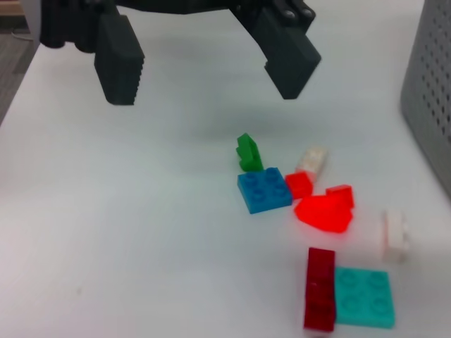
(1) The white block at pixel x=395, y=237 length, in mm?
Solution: 33
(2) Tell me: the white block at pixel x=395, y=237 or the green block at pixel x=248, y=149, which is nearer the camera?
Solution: white block
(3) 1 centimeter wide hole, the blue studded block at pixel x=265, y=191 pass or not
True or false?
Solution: False
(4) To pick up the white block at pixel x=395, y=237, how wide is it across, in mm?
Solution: 15
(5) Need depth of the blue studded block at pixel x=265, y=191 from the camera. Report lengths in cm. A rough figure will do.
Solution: 30
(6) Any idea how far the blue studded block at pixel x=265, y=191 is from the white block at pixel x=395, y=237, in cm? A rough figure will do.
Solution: 9
